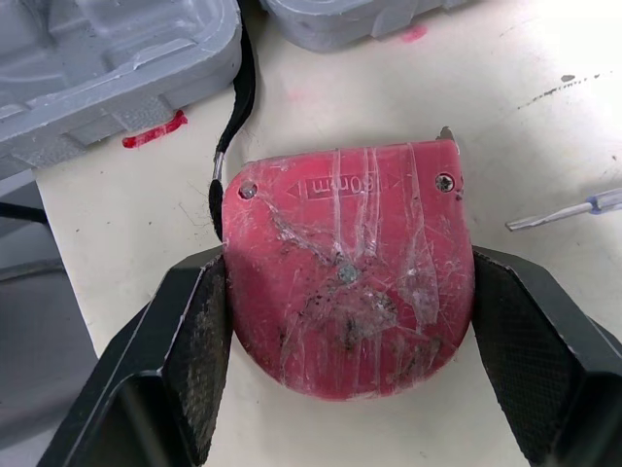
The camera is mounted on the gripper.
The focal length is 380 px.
> From where this photo was taken, how far away is point (163, 223) in cm? Format: JSON
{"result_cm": 10.3}
> How far are point (417, 129) and point (130, 146) from each other in cm? Format: JSON
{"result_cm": 8.3}
> Can you tell if point (532, 332) is closer to the camera than point (551, 93)? Format: JSON
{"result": true}
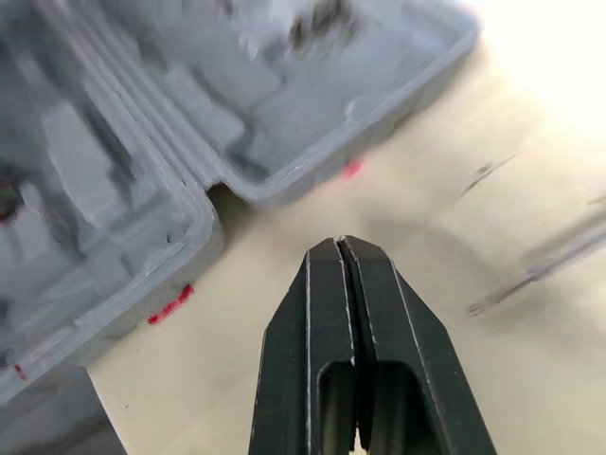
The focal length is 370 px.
> From where this photo was taken, how far away is point (255, 16) in cm? Format: JSON
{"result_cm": 17.8}
> How far are point (220, 301) and point (157, 100) from each other in cm? Format: JSON
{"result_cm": 8.8}
> Can you tell if point (495, 222) is closer to the camera than point (23, 182)? Format: JSON
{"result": true}
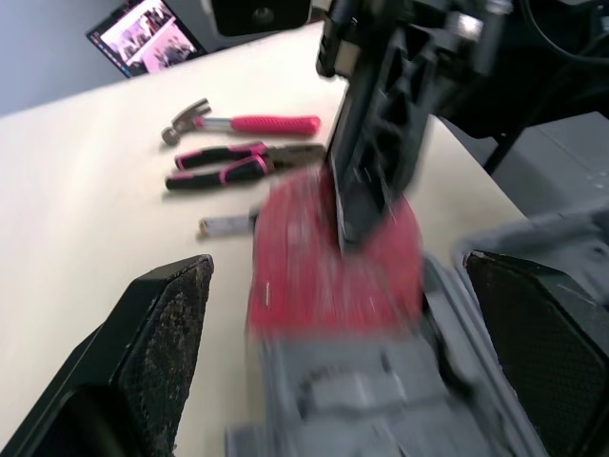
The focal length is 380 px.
> From where this photo was taken, how far away is point (411, 163) in cm? Format: JSON
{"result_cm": 10.9}
> How far are point (544, 371) and point (487, 416) from each other in cm? Format: JSON
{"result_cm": 13.0}
> Can you tell if point (372, 150) is closer to the camera than point (487, 416)? Format: JSON
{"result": true}
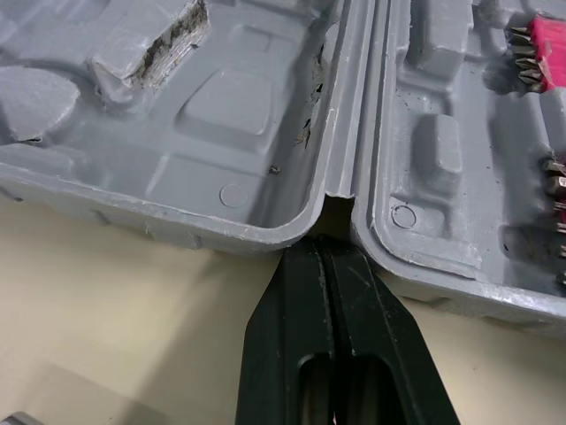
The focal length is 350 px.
> From where this photo was taken, how far away is point (169, 83) in cm? Format: JSON
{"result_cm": 11.5}
> How far are point (401, 86) and point (169, 83) from each other in cm? Format: JSON
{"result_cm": 8.2}
> Can you tell if point (210, 229) is closer to the camera than point (119, 98)? Format: JSON
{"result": true}
